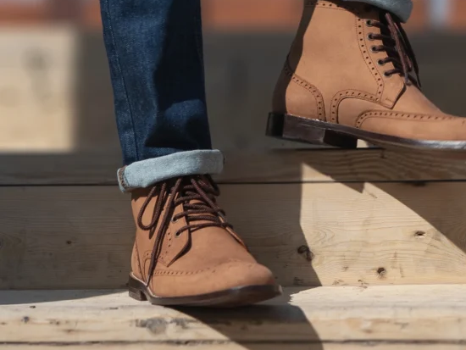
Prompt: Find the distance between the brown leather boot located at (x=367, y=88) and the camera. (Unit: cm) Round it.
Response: 130 cm.

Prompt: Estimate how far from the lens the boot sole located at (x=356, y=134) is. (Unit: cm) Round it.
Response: 131 cm.

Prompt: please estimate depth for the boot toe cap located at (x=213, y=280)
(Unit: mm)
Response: 1149 mm.

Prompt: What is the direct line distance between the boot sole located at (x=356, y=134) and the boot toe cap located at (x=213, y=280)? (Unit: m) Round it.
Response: 0.28 m.

